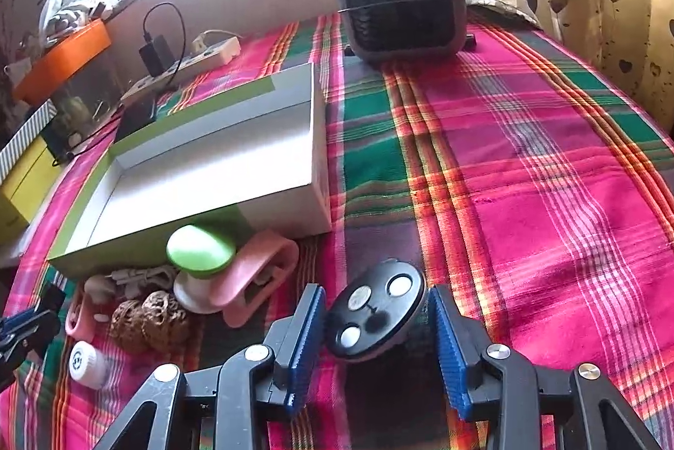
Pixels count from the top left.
The camera is separated from the small grey-and-black oval gadget at <369, 318> by 104 mm.
The span of the small grey-and-black oval gadget at <369, 318> from edge to edge is 42 mm.
The direct distance between the small grey-and-black oval gadget at <369, 318> and the box at <239, 163> works out to 168 mm.
Looking through the camera, the box at <239, 163> is about 217 mm away.
